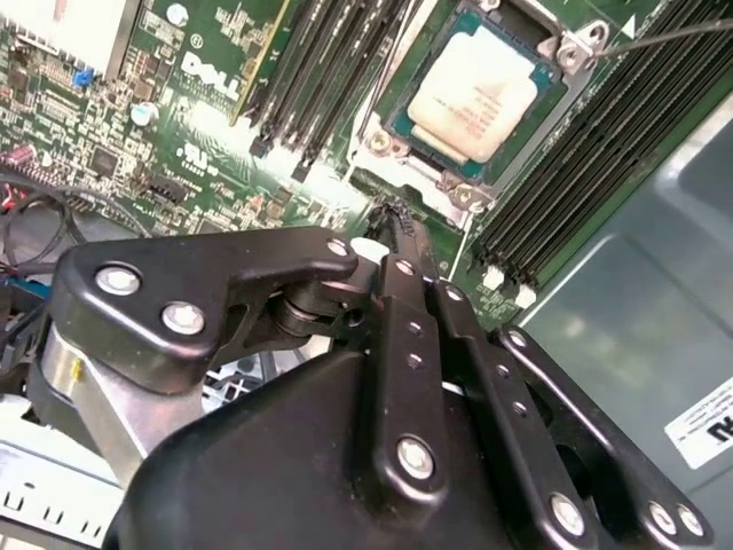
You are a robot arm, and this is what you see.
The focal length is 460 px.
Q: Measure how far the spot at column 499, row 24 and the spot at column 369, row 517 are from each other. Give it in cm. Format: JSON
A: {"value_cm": 19}
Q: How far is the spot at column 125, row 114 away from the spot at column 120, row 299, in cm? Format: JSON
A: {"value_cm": 17}
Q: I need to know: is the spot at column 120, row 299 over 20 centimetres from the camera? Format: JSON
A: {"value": false}
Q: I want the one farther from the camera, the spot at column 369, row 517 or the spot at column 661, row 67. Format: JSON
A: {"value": "spot at column 661, row 67"}
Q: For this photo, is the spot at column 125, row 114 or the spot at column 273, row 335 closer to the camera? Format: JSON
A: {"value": "spot at column 273, row 335"}
